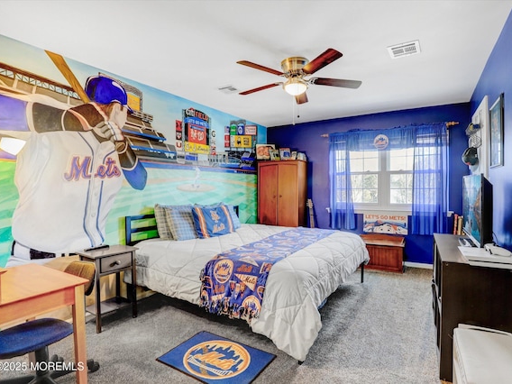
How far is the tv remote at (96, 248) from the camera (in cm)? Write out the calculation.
Endpoints: (83, 250), (109, 245)
Physical size ~ 26.9 cm
Size in pixels = sqrt((109 - 83)**2 + (250 - 245)**2) = 26 px
Focal length ~ 280 px
Distance from the camera = focal length * physical size / size in pixels = 280 * 26.9 / 26 = 289.7 cm
